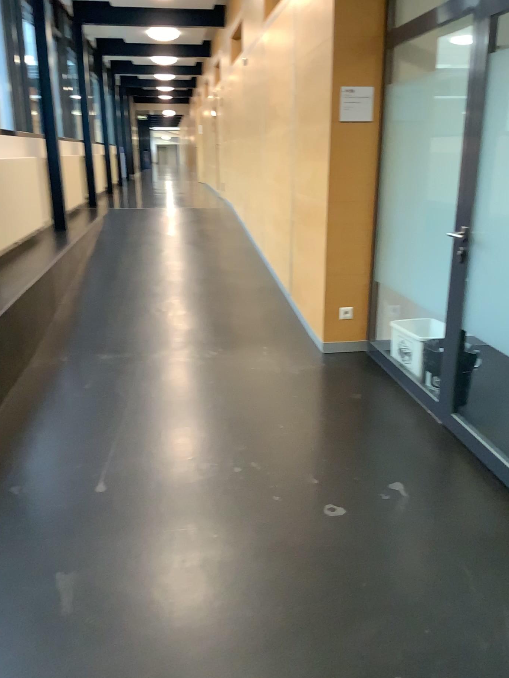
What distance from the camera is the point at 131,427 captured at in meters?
3.08

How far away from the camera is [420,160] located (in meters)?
3.59

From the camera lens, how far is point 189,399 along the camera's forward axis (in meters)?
3.43

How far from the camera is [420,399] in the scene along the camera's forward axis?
332 cm

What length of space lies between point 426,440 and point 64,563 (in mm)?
1773

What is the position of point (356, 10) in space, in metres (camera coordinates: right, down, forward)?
(0.63, -2.02, 3.58)

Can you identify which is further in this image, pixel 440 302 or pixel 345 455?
pixel 440 302

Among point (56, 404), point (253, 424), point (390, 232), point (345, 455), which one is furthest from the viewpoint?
point (390, 232)

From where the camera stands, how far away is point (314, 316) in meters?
4.24

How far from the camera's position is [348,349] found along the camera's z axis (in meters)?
4.18

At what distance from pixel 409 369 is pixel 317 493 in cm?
130

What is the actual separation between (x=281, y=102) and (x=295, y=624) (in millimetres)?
4058

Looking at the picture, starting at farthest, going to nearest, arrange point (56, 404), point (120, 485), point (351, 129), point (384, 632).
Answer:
point (351, 129)
point (56, 404)
point (120, 485)
point (384, 632)

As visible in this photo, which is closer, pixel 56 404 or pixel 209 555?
pixel 209 555

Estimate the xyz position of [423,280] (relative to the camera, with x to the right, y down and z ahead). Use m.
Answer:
(0.97, -0.34, 3.41)

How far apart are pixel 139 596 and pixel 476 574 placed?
44.3 inches

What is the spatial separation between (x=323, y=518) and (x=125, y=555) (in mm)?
761

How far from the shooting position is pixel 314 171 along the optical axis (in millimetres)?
4039

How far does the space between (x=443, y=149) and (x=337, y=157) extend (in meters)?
0.74

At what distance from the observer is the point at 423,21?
3054mm

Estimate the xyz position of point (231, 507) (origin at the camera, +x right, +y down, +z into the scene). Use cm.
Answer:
(-9, 68, 240)

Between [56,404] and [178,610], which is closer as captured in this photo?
[178,610]

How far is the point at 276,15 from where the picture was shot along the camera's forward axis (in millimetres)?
4806
